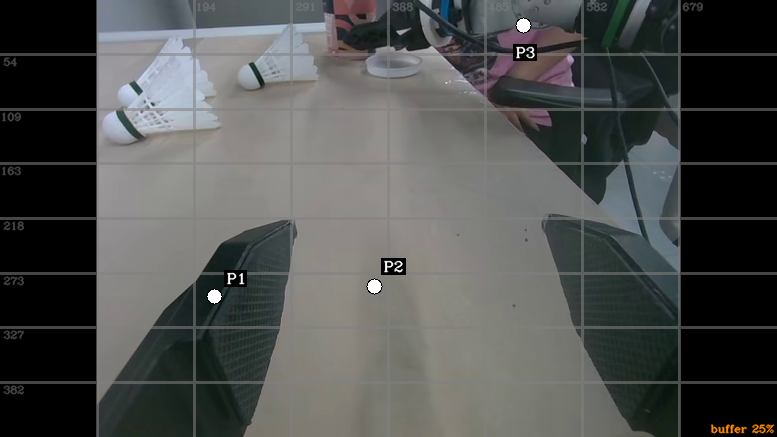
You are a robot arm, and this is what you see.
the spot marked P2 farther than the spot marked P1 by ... 0.108 meters
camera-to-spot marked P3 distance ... 0.345 meters
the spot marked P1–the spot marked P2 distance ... 0.112 meters
